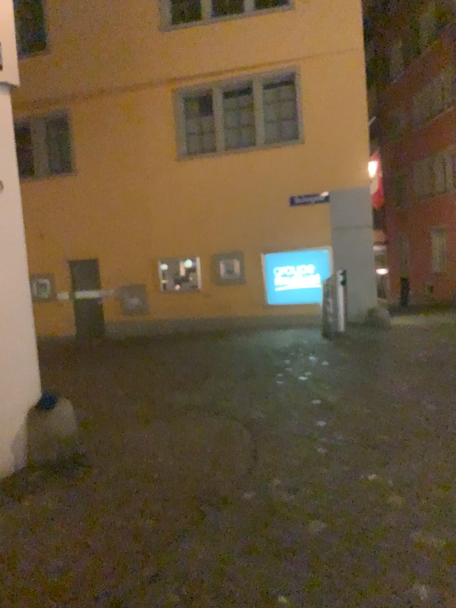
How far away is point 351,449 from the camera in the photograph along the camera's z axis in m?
4.02

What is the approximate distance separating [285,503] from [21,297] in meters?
2.53

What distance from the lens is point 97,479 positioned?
3.76 m

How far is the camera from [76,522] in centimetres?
319

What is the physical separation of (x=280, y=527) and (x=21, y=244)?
9.25 feet

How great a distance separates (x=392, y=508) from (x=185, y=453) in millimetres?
1743

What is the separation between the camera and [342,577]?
2.44m

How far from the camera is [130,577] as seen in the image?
8.63ft

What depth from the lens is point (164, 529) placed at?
304 cm

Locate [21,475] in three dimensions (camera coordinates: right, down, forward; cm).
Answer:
(-156, 135, 389)

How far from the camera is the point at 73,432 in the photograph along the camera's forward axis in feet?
13.9

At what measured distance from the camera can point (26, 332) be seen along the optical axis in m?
4.11

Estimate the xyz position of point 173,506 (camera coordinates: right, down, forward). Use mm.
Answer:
(-347, 1350, 3324)

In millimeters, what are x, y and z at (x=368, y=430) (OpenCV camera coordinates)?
(1209, 1135, 4398)

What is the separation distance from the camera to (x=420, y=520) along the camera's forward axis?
2.89 m

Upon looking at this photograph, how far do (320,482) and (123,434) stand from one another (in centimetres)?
197
